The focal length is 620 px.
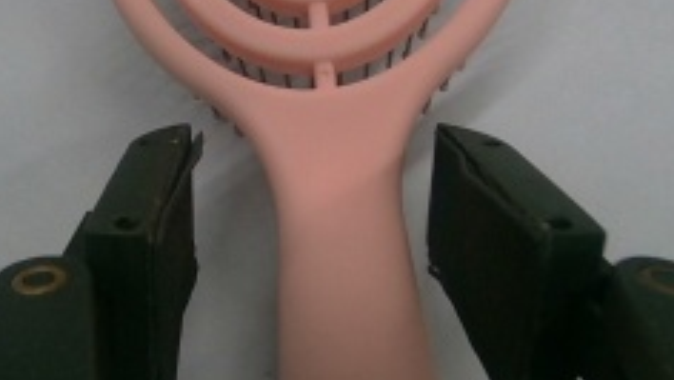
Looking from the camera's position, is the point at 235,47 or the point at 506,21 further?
the point at 506,21

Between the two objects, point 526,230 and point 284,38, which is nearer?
point 526,230

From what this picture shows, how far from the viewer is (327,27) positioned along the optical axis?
10.0 cm

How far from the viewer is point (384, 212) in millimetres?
86

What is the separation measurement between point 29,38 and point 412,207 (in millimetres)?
86

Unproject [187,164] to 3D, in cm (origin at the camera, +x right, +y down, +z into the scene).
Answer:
(-2.1, -0.4, 8.6)

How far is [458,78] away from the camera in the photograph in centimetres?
13.0

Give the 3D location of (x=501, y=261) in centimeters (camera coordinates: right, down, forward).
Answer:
(1.9, 0.8, 8.0)

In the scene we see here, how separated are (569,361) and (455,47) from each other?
50 mm

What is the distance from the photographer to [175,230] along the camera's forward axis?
79mm

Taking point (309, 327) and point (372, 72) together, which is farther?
point (372, 72)

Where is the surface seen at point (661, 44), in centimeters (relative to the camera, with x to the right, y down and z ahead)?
(6.7, -3.1, 13.7)

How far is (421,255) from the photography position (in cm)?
10.5

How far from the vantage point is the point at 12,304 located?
61 millimetres

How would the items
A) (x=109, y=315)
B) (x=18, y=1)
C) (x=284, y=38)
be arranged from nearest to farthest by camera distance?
(x=109, y=315) → (x=284, y=38) → (x=18, y=1)

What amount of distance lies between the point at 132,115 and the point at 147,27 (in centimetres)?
3.1

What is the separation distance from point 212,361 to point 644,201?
8.7cm

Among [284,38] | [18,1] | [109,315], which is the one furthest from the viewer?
[18,1]

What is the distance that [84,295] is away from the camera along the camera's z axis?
0.06 m

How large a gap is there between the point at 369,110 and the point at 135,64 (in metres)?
0.05

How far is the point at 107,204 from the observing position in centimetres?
7.3

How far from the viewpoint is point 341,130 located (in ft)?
0.33
